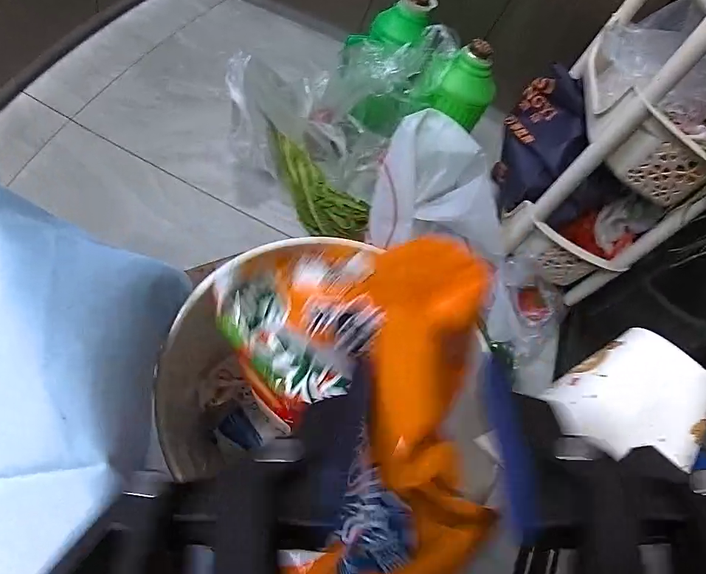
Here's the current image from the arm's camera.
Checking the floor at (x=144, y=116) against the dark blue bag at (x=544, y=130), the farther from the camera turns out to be the floor.
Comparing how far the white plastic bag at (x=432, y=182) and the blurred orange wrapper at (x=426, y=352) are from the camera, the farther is the white plastic bag.
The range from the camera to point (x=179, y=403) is 24.5 centimetres.
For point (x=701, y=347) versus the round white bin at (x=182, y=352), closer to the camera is the round white bin at (x=182, y=352).
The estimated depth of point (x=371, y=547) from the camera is 9.3 centimetres.
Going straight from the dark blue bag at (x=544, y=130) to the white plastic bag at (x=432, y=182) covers 22.5 centimetres.
